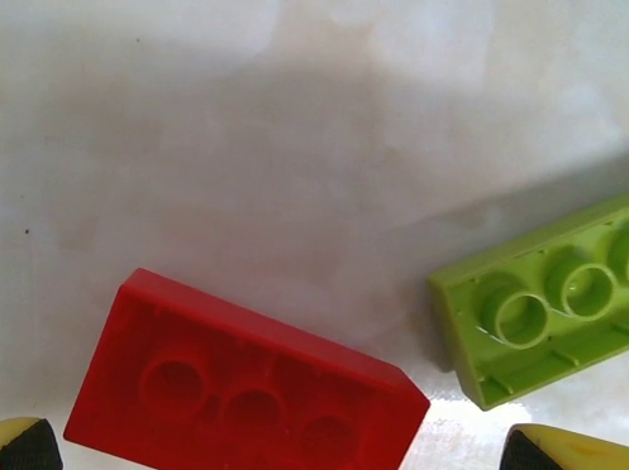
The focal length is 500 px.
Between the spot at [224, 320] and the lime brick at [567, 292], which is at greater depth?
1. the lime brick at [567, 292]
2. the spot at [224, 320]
1
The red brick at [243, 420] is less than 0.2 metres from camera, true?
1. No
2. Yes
2
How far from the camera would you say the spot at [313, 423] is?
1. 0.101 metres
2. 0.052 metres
1
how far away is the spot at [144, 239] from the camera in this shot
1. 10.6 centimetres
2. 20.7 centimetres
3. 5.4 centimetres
1
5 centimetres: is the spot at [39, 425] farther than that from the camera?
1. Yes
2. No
1
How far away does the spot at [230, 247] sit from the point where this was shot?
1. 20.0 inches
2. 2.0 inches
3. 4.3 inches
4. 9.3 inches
3
